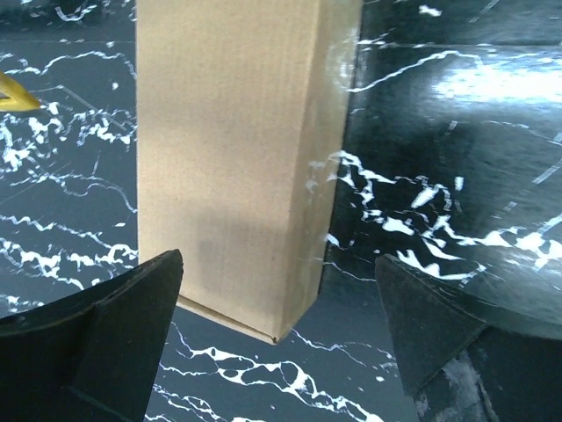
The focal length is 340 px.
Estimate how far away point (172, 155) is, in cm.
16.4
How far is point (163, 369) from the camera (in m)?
0.28
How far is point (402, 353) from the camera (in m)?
0.12
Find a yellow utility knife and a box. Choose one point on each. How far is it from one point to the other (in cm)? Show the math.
Yellow utility knife: at (16, 98), depth ≈ 17.1 cm
Box: at (244, 79), depth ≈ 13.8 cm
Difference in the image plane ≈ 11.9 cm
Depth difference = 17.1 - 13.8 = 3.3 cm
Straight-line distance = sqrt(difference in the image plane^2 + depth difference^2) = sqrt(11.9^2 + 3.3^2) = 12.3 cm
